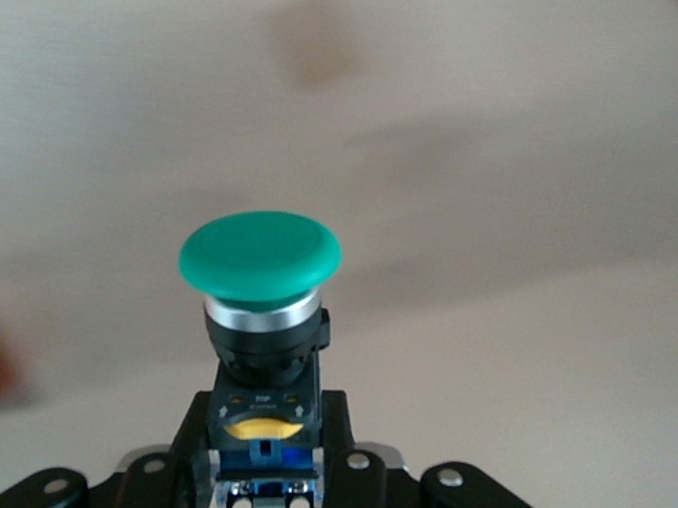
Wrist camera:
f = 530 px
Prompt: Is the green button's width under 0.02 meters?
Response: No

